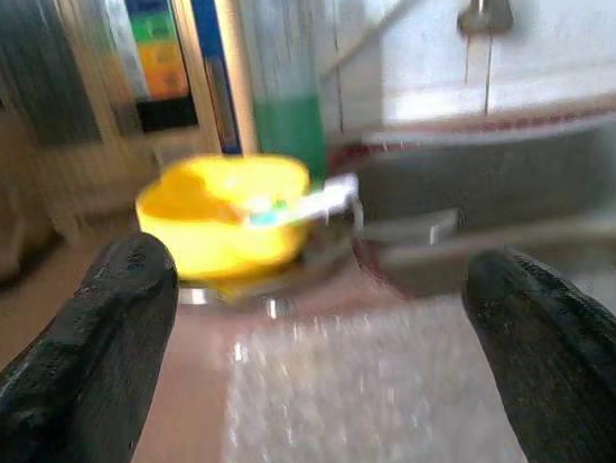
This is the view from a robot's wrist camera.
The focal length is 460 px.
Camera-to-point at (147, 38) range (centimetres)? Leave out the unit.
36.1
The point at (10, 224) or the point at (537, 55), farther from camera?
point at (537, 55)
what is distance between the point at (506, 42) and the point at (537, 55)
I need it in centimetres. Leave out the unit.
4.6
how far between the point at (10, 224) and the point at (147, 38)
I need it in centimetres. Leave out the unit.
17.7
